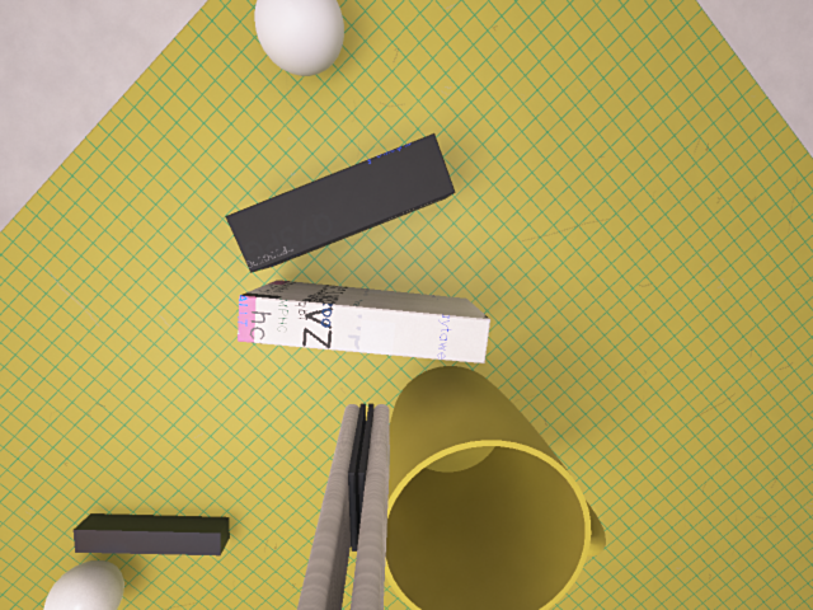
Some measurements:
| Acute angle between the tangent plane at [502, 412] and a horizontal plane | 88 degrees |
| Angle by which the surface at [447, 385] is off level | 86 degrees |
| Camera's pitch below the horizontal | 80 degrees |
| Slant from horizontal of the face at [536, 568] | 89 degrees |
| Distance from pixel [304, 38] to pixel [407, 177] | 0.085 m |
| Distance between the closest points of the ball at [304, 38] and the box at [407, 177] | 0.057 m |
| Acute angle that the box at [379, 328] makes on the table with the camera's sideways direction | 6 degrees |
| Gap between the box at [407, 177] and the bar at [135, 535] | 0.182 m |
